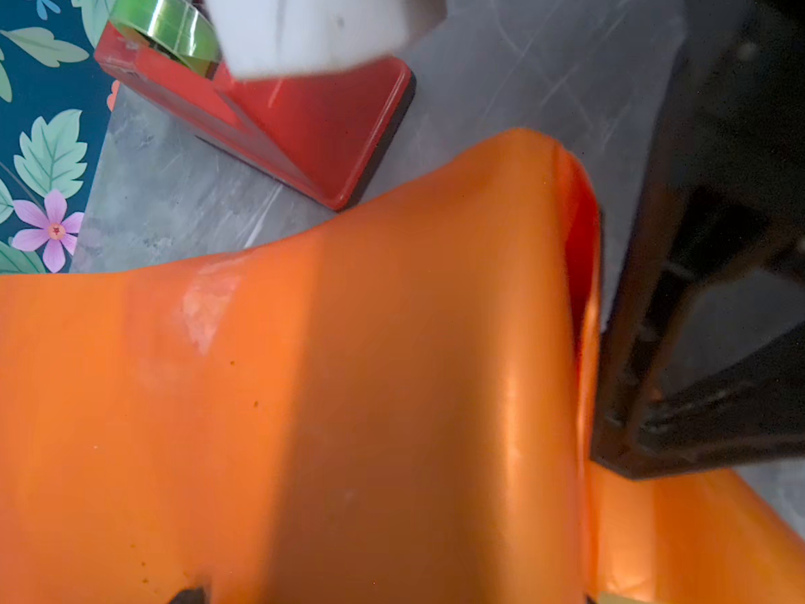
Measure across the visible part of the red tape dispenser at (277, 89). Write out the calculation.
Real size ≈ 12.7 cm
Edge pixels: (113, 6), (385, 144)
Size in pixels = √((385 − 113)² + (144 − 6)²) = 305 px
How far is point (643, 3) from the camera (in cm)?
14.8
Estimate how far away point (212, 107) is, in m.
0.18
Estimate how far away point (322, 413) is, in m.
0.10
